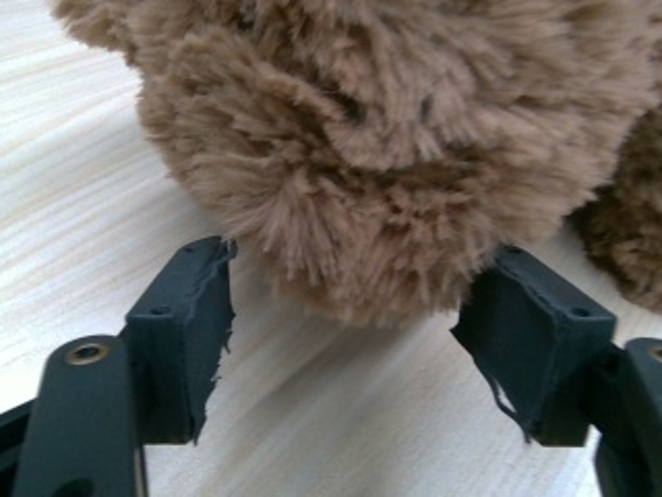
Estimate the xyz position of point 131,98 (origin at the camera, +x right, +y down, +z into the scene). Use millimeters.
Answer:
(-97, -73, 213)

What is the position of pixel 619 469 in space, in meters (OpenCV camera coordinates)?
(0.041, 0.031, 0.065)

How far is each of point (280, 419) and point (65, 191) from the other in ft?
0.389

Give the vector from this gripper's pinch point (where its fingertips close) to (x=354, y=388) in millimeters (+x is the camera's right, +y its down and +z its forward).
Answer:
(3, 32, 14)

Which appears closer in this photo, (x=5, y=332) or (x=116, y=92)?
(x=5, y=332)

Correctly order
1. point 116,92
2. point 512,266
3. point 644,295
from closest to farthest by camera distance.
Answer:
1. point 512,266
2. point 644,295
3. point 116,92

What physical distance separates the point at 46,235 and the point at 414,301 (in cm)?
13.1

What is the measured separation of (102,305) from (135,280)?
13 mm

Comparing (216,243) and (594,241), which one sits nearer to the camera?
(216,243)

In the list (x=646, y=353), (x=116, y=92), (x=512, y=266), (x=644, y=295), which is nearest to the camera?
(x=646, y=353)

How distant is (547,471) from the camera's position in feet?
0.393

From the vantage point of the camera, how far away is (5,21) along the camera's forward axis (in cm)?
25.1

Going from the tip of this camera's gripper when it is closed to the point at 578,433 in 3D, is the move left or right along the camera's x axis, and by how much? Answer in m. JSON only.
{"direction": "right", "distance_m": 0.038}

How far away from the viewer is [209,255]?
8.9cm

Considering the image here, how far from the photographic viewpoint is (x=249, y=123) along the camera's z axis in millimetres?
86

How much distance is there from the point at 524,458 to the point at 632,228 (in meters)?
0.084

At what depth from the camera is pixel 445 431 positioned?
123 mm

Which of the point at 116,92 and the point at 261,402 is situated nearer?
the point at 261,402

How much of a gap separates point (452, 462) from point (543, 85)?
92 millimetres

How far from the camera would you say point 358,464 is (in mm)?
114

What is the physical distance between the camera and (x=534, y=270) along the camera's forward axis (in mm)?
86

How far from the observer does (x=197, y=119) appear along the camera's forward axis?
8.8 centimetres

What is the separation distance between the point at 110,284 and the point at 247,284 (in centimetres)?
4.3

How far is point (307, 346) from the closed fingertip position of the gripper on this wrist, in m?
0.032

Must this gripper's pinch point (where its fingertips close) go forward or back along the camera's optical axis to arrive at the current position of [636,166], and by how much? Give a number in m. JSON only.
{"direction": "forward", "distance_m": 0.026}

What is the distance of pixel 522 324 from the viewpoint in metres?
0.080

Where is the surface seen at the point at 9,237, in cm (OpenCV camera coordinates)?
(-10.9, -0.4, 14.6)
